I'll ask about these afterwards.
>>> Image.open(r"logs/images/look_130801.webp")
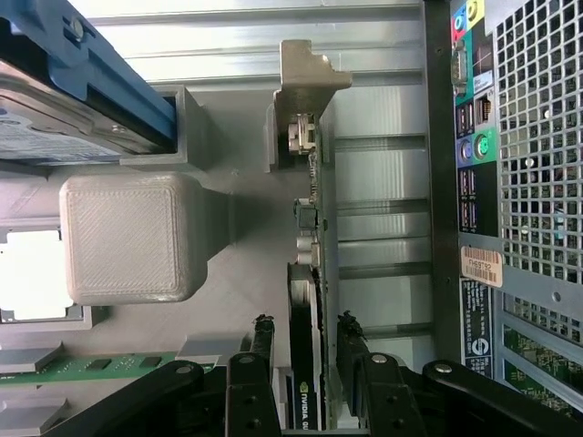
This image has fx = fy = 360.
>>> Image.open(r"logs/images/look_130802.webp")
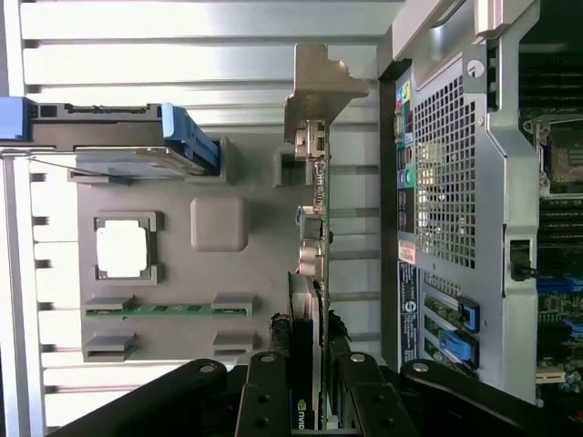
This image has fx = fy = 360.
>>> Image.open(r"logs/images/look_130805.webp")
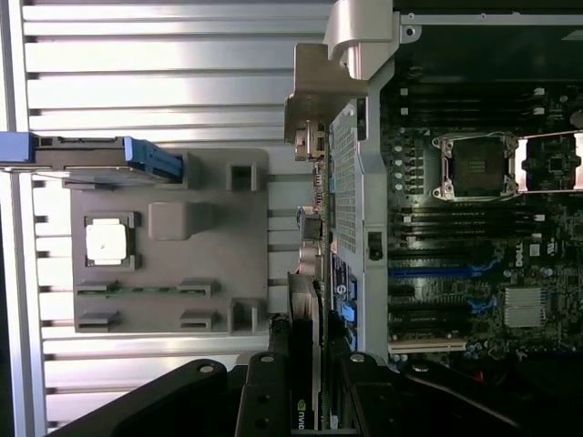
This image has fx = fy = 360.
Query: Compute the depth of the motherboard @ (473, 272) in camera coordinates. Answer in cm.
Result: Around 39.6 cm.
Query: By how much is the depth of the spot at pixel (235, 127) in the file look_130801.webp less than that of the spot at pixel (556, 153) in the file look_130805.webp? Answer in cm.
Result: 18.3 cm.
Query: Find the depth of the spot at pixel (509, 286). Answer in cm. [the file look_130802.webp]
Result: Around 17.0 cm.
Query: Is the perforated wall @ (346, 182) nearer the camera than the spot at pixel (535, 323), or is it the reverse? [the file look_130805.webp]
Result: The perforated wall @ (346, 182).
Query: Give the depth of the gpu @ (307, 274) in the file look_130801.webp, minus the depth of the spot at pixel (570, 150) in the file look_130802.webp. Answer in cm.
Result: -17.0 cm.
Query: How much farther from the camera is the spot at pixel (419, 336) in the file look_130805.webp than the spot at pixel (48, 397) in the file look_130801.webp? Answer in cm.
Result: 18.7 cm.
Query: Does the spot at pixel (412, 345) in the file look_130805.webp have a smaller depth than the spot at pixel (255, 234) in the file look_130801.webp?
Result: No.
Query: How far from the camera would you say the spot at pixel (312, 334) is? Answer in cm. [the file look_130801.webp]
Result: Around 14.3 cm.
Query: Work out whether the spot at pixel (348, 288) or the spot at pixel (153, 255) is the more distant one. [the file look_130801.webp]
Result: The spot at pixel (348, 288).
